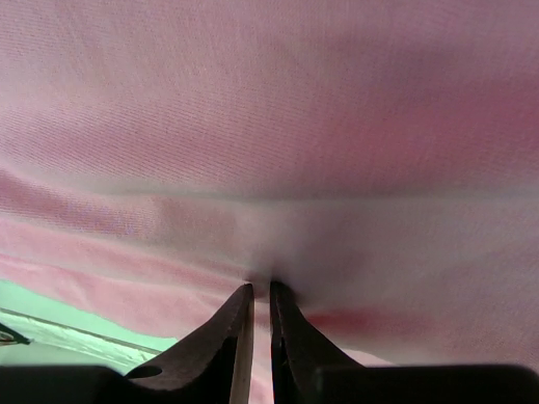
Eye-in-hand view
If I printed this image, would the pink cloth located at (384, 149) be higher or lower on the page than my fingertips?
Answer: Higher.
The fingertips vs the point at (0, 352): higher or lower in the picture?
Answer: Higher.
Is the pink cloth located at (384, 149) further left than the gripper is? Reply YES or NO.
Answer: NO.
